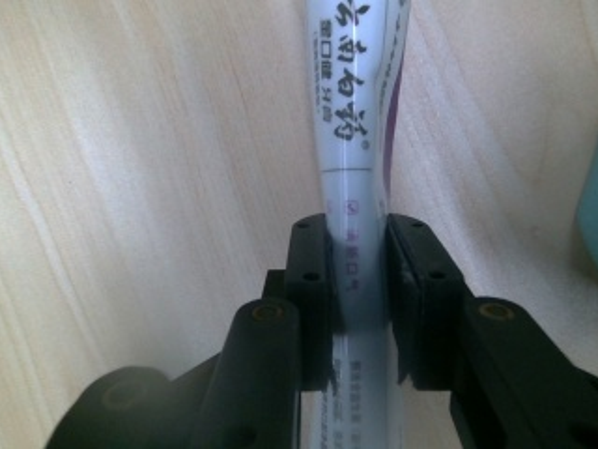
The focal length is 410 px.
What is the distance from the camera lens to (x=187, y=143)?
0.131 meters

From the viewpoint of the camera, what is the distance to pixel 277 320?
0.067 meters

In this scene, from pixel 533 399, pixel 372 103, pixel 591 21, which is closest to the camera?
pixel 533 399

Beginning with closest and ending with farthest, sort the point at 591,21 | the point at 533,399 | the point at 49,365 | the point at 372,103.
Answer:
1. the point at 533,399
2. the point at 372,103
3. the point at 591,21
4. the point at 49,365

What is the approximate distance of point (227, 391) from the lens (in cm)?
5.3

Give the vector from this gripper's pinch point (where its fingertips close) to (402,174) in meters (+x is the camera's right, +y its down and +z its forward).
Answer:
(0.017, -0.021, 0.010)

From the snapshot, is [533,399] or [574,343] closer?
[533,399]

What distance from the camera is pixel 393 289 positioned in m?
0.083

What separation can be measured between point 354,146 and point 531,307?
83 mm

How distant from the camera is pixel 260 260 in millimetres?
130

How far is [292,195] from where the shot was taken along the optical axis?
0.127 meters

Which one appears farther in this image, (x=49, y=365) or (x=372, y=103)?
(x=49, y=365)

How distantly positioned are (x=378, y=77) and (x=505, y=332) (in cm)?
5.0

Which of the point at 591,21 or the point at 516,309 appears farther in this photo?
the point at 591,21

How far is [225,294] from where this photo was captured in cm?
13.3

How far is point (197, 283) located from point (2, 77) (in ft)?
0.307

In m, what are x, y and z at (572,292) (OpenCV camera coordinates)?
(0.082, 0.021, 0.117)

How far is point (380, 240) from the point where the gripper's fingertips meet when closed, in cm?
2.6

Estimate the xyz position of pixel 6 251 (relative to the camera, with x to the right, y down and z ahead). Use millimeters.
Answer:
(-100, 9, 144)

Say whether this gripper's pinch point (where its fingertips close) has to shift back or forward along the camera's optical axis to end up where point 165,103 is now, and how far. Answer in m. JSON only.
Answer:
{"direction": "forward", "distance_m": 0.020}

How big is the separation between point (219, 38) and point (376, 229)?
0.274 ft

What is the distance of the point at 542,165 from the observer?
115 mm

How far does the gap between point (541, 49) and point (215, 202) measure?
10.7 cm

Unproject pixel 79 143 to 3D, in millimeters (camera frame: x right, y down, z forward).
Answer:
(-71, -27, 136)

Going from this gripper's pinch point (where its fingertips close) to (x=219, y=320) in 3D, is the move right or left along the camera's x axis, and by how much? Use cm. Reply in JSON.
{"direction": "left", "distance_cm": 4.1}

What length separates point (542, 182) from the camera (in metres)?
0.116

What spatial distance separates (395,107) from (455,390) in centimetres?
8.0
